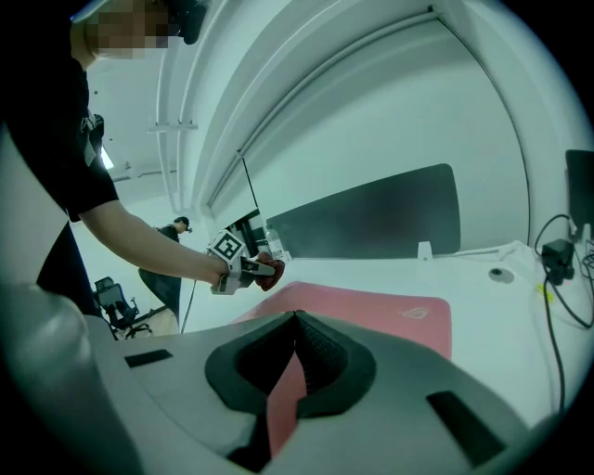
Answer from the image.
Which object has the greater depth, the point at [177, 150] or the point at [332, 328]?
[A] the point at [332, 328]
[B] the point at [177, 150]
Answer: B
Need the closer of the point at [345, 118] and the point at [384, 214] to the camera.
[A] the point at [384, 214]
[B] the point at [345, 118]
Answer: A
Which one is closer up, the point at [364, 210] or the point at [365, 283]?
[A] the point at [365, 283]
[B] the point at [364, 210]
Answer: A
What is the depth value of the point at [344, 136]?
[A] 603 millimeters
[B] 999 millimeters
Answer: A
